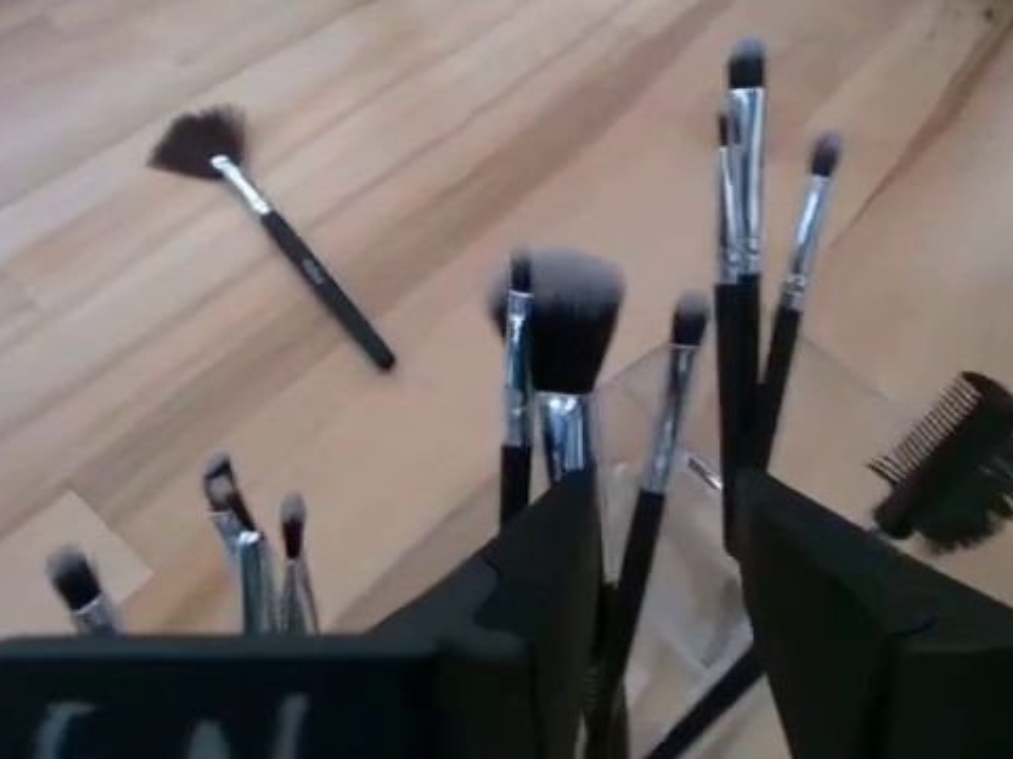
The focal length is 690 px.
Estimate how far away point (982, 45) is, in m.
0.375
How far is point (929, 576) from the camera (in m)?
0.070
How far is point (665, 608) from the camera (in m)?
0.210
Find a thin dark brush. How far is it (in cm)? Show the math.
Location: (205, 135)
Edges: (164, 136), (244, 146)
Apparent size = sqrt((244 - 164)**2 + (146 - 136)**2) = 81 px
Physical size ~ 3.3 cm
Distance from the camera = focal length * physical size / apparent size = 690 * 3.3 / 81 = 28.1 cm
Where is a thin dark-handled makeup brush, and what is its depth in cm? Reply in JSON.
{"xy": [670, 431], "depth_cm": 13.3}
